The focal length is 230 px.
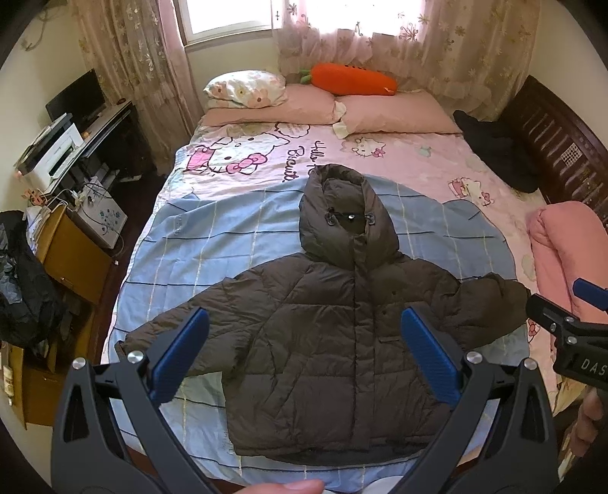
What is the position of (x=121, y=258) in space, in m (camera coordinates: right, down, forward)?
(-1.210, 0.103, 1.202)

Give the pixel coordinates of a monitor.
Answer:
(76, 95)

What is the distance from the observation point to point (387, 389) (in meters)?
0.43

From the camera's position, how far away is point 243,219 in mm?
695

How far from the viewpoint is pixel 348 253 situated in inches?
22.15

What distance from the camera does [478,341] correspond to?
442 millimetres

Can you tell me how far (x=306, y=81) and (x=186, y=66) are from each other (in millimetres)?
750

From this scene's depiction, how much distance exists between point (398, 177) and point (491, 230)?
425 millimetres

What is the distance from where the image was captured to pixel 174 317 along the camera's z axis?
0.52 meters

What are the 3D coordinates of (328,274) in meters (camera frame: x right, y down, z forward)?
(0.060, 0.075, 0.559)

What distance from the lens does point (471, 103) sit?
101.6 centimetres

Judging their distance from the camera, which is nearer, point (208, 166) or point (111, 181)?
point (208, 166)

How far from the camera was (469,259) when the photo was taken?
0.62 metres

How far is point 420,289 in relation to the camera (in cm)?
54.1

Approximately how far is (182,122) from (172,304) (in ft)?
4.20

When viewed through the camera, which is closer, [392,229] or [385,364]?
[385,364]

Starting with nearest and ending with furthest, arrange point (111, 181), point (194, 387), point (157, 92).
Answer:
1. point (194, 387)
2. point (157, 92)
3. point (111, 181)

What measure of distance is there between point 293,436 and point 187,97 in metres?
1.73
